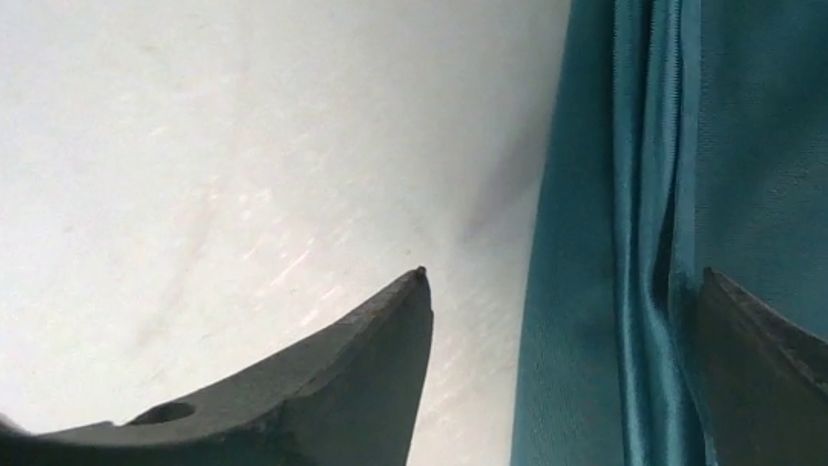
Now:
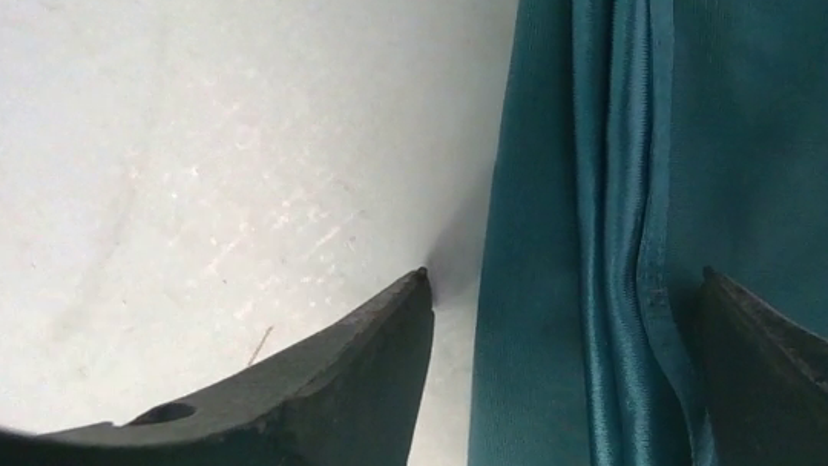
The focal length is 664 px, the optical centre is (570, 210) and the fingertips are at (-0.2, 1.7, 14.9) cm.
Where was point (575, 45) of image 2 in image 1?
[616, 81]
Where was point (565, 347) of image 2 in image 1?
[601, 349]
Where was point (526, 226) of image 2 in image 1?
[568, 240]
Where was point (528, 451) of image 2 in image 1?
[567, 442]
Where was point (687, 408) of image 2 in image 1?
[700, 407]
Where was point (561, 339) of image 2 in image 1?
[599, 342]
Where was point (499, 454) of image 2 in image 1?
[540, 444]
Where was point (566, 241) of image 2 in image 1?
[604, 255]
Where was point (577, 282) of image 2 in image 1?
[613, 292]
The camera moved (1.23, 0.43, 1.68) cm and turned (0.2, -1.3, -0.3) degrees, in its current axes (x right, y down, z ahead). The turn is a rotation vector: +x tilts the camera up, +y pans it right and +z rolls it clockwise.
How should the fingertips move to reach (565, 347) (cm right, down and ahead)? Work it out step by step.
Match in image 1: (601, 349)
Lens distortion: small
With the camera's turn undone = (601, 349) rotated by (-0.2, 1.3, 0.3) degrees = (615, 352)
Parallax in x = 615 - 565 = 50 px
Pixels from centre = 615 - 570 = 45 px
Depth = (focal length × move right - pixels from centre × move ahead) / parallax = (664 × 1.23 - 45 × 1.68) / 50 = (816.72 - 75.6) / 50 = 741.12 / 50 = 14.8 cm
Right of the camera = (x - centre x) × depth / focal length = (565 - 570) × 14.8 / 664 = -0.1 cm
Down from the camera = (y - centre y) × depth / focal length = (347 - 210) × 14.8 / 664 = 3.1 cm
From the fingertips = (right, down, depth) - fingertips = (-0.1, 3.1, 14.8) - (-0.2, 1.7, 14.9) = (0.1, 1.4, -0.1) cm
Between the fingers? yes
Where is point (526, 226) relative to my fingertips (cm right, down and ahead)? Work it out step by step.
Match in image 1: (568, 240)
Lens distortion: small
With the camera's turn undone = (568, 240) rotated by (-0.2, 1.3, 0.3) degrees = (583, 242)
Parallax in x = 583 - 526 = 57 px
Pixels from centre = 583 - 570 = 13 px
Depth = (focal length × move right - pixels from centre × move ahead) / parallax = (664 × 1.23 - 13 × 1.68) / 57 = (816.72 - 21.84) / 57 = 794.88 / 57 = 13.9 cm
Right of the camera = (x - centre x) × depth / focal length = (526 - 570) × 13.9 / 664 = -0.9 cm
Down from the camera = (y - centre y) × depth / focal length = (226 - 210) × 13.9 / 664 = 0.3 cm
From the fingertips = (right, down, depth) - fingertips = (-0.9, 0.3, 13.9) - (-0.2, 1.7, 14.9) = (-0.7, -1.4, -1.0) cm
Between the fingers? maybe
